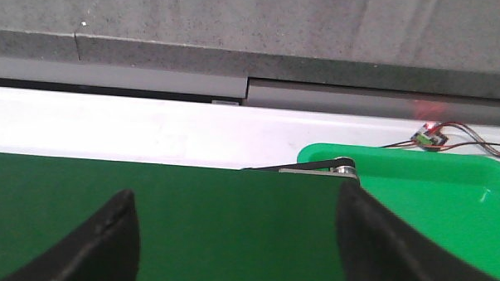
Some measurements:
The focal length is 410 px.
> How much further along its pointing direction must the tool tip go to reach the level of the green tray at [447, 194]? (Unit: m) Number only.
0.320
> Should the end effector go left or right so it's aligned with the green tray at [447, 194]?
right
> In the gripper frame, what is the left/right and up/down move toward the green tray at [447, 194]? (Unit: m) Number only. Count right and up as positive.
0.245, -0.196
